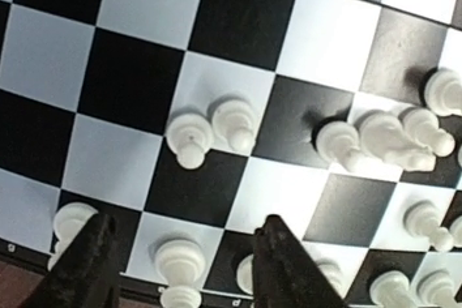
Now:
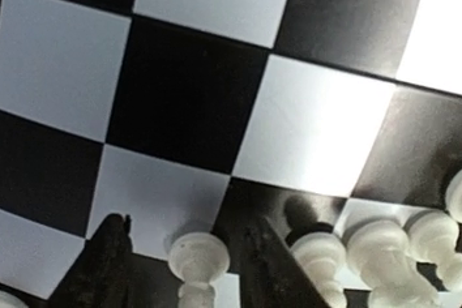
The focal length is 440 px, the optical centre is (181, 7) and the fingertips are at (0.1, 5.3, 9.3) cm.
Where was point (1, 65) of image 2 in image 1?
out of view
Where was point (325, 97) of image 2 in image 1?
[335, 14]
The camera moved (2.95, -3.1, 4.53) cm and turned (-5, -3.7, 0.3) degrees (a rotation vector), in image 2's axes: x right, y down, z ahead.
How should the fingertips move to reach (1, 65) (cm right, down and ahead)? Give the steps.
Match in image 1: out of view, so can't triangulate
Depth ≈ 10.1 cm
Right of the camera ≈ -4.4 cm
Down from the camera ≈ 1.4 cm
Offset = (right, down, depth) - fingertips = (-4.4, 1.4, 10.1) - (0.1, 5.3, 9.3) = (-4.5, -3.9, 0.8) cm
If I closed now, would that point be between the fingertips? no
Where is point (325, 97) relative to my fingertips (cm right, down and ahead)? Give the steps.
Match in image 1: (335, 14)
Lens distortion: small
With the camera's turn undone = (335, 14) rotated by (5, 3.7, -0.3) degrees = (368, -26)
Disparity in y = -26 - 97 = -123 px
Pixels from centre = -26 - 7 = -33 px
Depth = (focal length × move down - pixels from centre × move ahead) / disparity = (440 × (-3.1) - (-33) × 4.53) / (-123) = (-1364 - (-149.49)) / (-123) = -1214.51 / (-123) = 9.9 cm
Right of the camera ≈ 3.4 cm
Down from the camera ≈ 2.1 cm
Offset = (right, down, depth) - fingertips = (3.4, 2.1, 9.9) - (0.1, 5.3, 9.3) = (3.3, -3.2, 0.6) cm
If I closed now, would that point be between the fingertips? no
